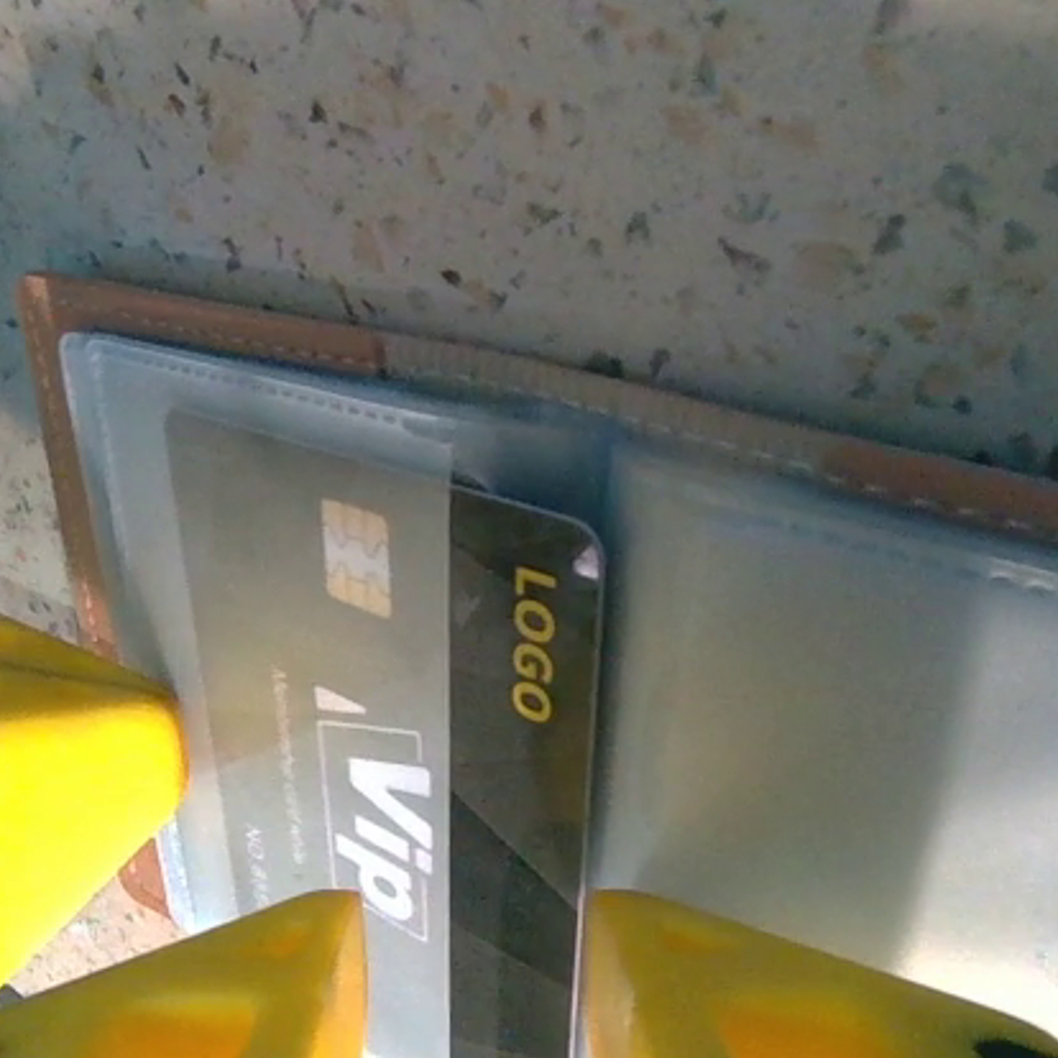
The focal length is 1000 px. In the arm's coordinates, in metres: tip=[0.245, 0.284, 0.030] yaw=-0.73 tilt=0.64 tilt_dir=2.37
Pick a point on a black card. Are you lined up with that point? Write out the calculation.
Black card: at (507, 688)
Going straight down, the gripper lands at: (531, 882)
Gap right in the image ≈ -0.002 m
Gap up in the image ≈ 0.022 m
Image right, in the arm's axes = (cos(yaw), sin(yaw)) = (cos(-0.73), sin(-0.73)) = (0.745, -0.667)
Image up, in the arm's axes = (-sin(yaw), cos(yaw)) = (0.667, 0.745)
Move = gap right * image right + gap up * image up = -0.002 * (0.745, -0.667) + 0.022 * (0.667, 0.745) = (0.013, 0.018) m
New position = tip + move = (0.245, 0.284) + (0.013, 0.018) = (0.258, 0.302) m
Distance to move = sqrt(0.013^2 + 0.018^2) = 0.022 m
Lined up (within 0.02 m)? 0.022 >= 0.02, so no
